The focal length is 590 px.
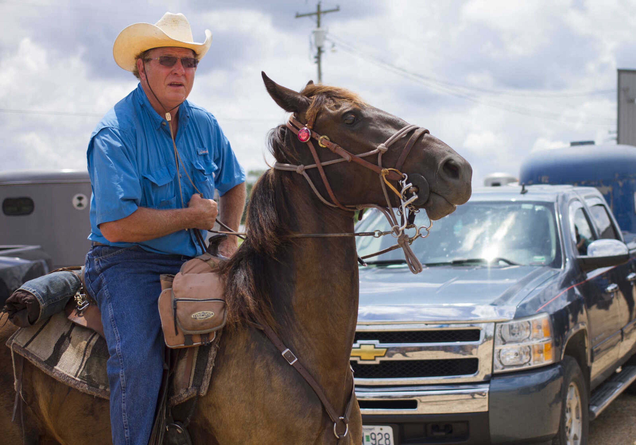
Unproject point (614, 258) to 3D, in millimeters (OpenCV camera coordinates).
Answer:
(2499, 299, 4961)

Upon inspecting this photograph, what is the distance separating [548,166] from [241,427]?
10.1 metres

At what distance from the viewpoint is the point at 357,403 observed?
9.76 feet

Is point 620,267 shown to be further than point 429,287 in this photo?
Yes

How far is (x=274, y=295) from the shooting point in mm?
2721

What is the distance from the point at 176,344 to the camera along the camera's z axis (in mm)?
2545

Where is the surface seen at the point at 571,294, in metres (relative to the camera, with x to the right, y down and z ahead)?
(2.00, 0.57, 4.64)

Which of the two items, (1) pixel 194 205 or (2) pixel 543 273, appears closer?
(1) pixel 194 205

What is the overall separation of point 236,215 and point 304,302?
90 centimetres

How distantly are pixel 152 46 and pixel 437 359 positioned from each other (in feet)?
9.10

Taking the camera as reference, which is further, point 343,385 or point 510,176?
point 510,176

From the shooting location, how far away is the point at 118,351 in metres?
2.56

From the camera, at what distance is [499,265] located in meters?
5.16

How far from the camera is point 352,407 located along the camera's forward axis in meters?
2.81

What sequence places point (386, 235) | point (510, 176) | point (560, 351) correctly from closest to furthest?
point (560, 351)
point (386, 235)
point (510, 176)

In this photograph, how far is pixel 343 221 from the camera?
106 inches

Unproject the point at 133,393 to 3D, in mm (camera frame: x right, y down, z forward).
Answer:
(-791, 734, 2525)

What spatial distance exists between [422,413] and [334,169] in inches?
85.8

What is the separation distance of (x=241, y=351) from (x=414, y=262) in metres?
0.87

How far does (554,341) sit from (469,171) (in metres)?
2.25

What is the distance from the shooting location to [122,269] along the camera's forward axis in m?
2.72

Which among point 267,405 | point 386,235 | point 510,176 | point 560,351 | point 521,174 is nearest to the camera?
point 267,405

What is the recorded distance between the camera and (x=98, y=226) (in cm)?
262
